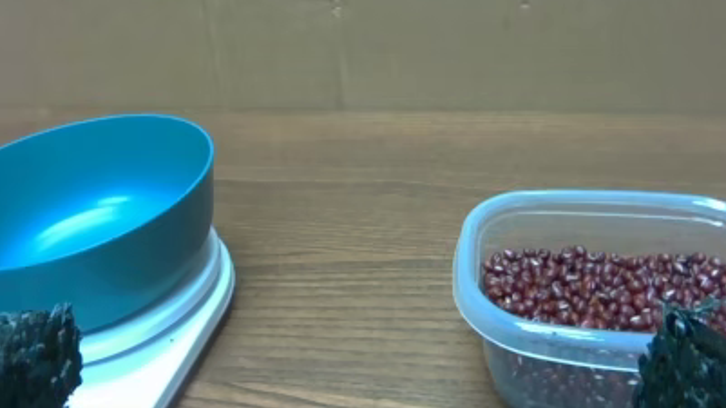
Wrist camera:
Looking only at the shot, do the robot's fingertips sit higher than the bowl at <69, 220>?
No.
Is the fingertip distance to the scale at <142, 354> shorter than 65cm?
Yes.
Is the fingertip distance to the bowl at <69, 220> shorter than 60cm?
Yes.
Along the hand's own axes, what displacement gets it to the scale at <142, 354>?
Left by 12.2cm, down by 17.0cm, forward by 16.1cm.
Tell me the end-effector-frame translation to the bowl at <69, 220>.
Left by 20.4cm, down by 15.2cm, forward by 26.1cm.
